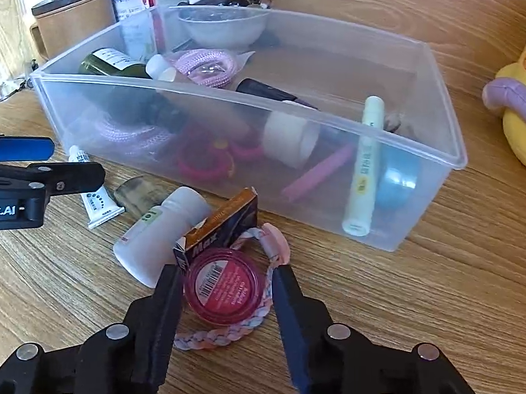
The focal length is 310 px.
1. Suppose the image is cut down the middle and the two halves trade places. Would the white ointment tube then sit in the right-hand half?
Yes
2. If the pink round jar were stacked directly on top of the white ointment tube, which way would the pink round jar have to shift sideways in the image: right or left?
Left
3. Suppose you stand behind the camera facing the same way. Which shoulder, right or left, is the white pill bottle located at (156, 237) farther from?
Right
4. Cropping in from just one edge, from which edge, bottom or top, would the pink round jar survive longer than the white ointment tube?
Top
